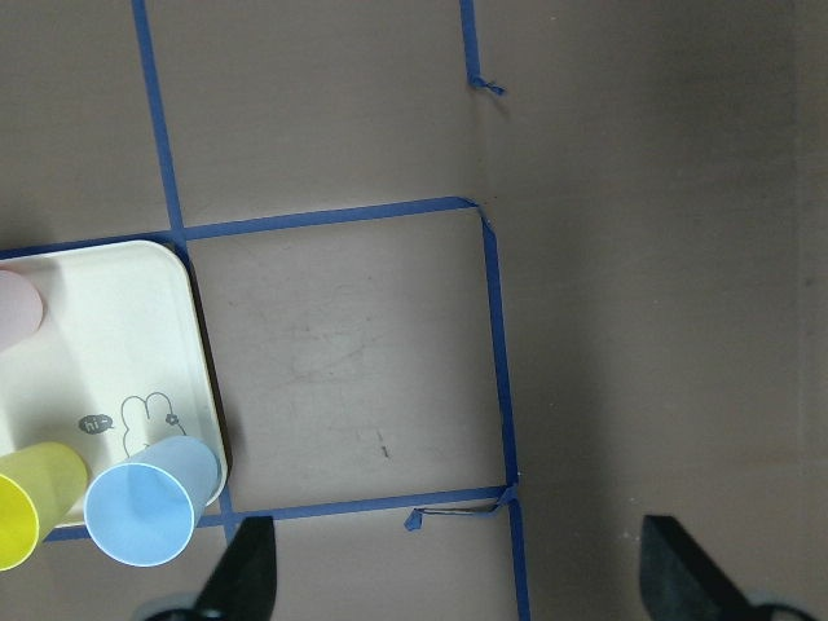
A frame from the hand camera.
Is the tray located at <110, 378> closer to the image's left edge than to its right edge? yes
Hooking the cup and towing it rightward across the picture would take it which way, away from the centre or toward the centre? toward the centre
